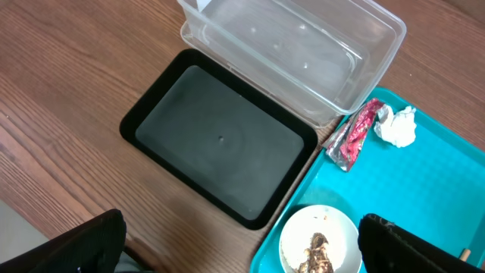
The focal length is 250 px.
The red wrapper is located 35.0 cm from the end effector's fingertips.
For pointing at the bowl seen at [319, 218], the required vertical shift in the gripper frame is down.
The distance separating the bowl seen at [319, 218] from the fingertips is 32.7 cm.
